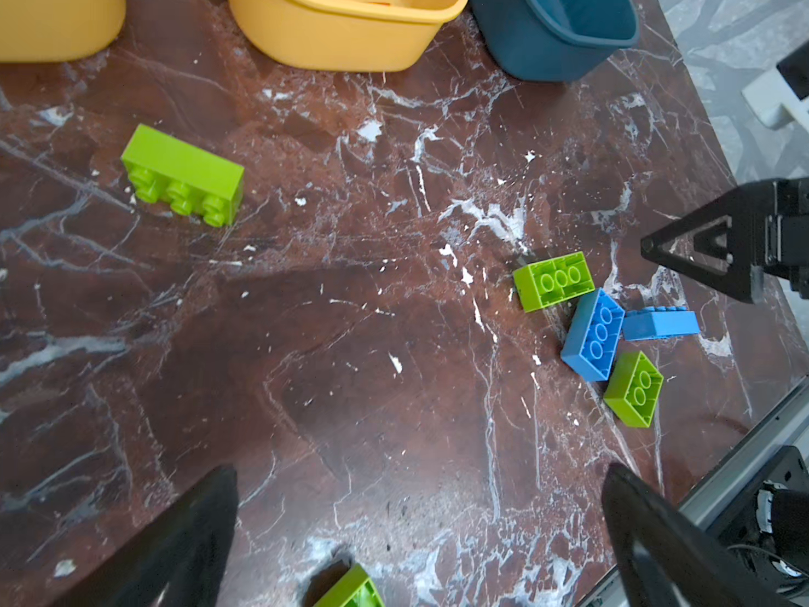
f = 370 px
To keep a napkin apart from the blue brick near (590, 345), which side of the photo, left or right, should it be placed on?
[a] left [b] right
[a] left
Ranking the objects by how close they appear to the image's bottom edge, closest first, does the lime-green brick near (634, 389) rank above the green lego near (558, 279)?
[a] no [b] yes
[b] yes
